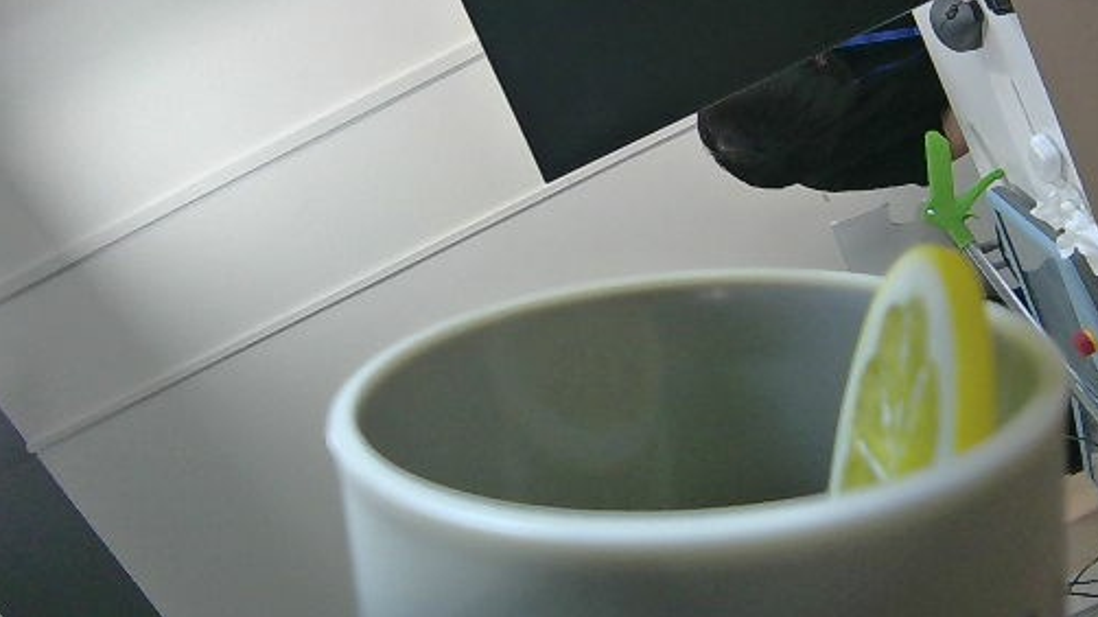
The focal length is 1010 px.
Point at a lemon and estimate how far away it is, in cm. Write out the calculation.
Position in the image: (919, 373)
Opposite edges: (851, 363), (998, 386)
Apparent span = sqrt((998 - 851)^2 + (386 - 363)^2) = 149 px
True span ≈ 1.9 cm
Distance from the camera = focal length * true span / apparent span = 1010 * 1.9 / 149 = 12.9 cm
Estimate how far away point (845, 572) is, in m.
0.091
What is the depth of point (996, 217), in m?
1.306
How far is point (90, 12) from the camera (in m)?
2.525
